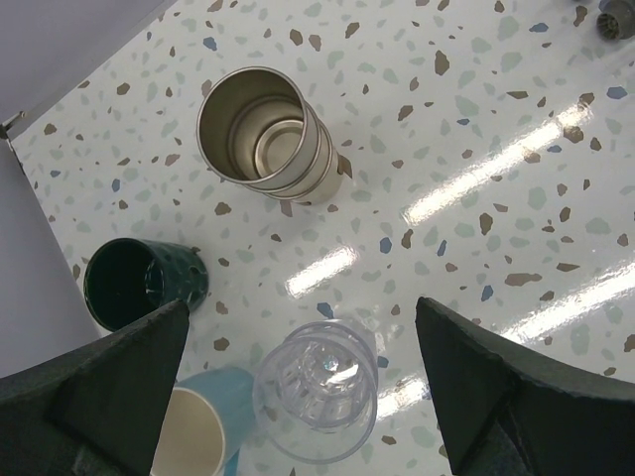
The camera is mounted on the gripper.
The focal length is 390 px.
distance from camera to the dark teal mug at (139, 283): 0.419 m
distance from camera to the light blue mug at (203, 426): 0.327 m
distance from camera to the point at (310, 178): 0.296 m
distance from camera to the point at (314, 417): 0.391 m
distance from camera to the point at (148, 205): 0.448 m
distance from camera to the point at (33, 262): 0.475 m
